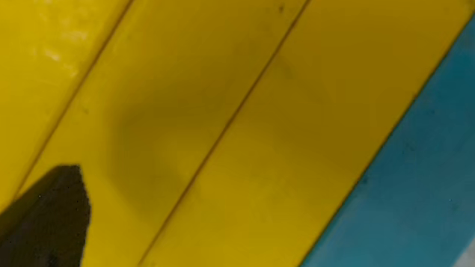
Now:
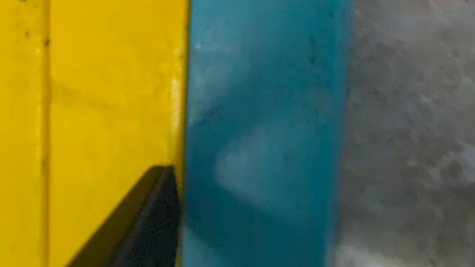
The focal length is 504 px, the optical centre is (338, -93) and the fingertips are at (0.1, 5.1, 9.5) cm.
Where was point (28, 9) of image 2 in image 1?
out of view
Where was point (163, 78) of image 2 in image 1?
[386, 103]
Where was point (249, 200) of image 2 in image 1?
[400, 225]
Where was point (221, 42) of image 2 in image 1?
[452, 99]
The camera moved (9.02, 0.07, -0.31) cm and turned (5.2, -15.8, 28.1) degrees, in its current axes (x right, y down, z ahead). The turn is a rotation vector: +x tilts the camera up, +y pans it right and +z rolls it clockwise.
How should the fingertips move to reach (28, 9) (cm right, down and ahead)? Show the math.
In image 1: out of view, so can't triangulate
Depth by eye: about 10.0 cm
Right of the camera = (x - centre x) * depth / focal length = (28 - 338) * 10.0 / 504 = -6.2 cm
Down from the camera = (y - centre y) * depth / focal length = (9 - (-93)) * 10.0 / 504 = 2.0 cm
From the fingertips = (right, down, depth) - fingertips = (-6.2, 2.0, 10.0) - (0.1, 5.1, 9.5) = (-6.3, -3.1, 0.5) cm
Between the fingers? no
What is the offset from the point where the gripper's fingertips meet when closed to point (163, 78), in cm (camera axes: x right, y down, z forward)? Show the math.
In image 1: (386, 103)
Lens distortion: small
Corrected for the turn = (386, 103) rotated by (-5.2, 15.8, -28.1) degrees = (648, 89)
Parallax in x = 648 - 163 = 485 px
Pixels from centre = 648 - 338 = 310 px
Depth = (focal length * move right - pixels from centre * move ahead) / parallax = (504 * 9.02 - 310 * (-0.31)) / 485 = (4546.08 - (-96.1)) / 485 = 4642.18 / 485 = 9.6 cm
Right of the camera: about -3.3 cm
Down from the camera: about 3.0 cm
From the fingertips = (right, down, depth) - fingertips = (-3.3, 3.0, 9.6) - (0.1, 5.1, 9.5) = (-3.4, -2.1, 0.1) cm
Between the fingers? maybe
